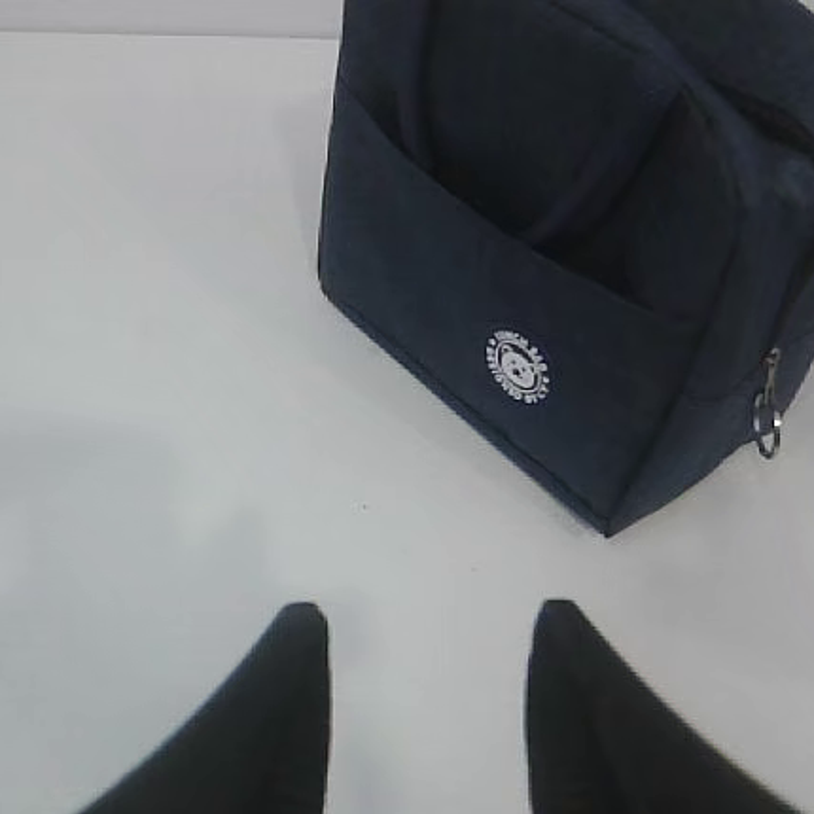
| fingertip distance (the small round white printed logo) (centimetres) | 27.0 |
